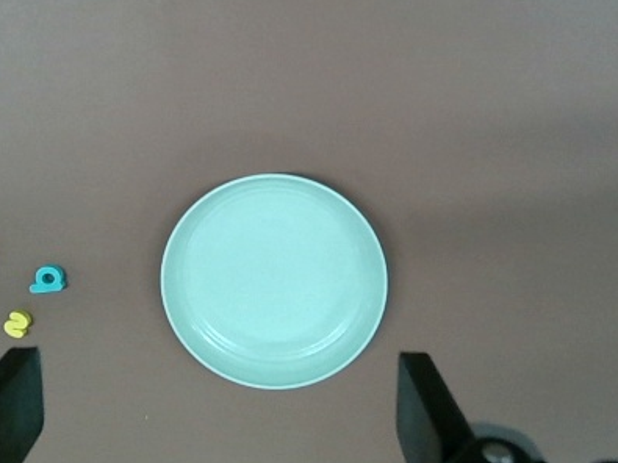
Q: lateral offset of the blue plate at (273, 274) from the gripper fingers? Report lengths in mm. Roughly is fine.
A: 21 millimetres right
Q: How far ahead along the tool axis is the blue plate at (273, 274) from the TCP? Report lengths in mm. Roughly is fine.
A: about 373 millimetres
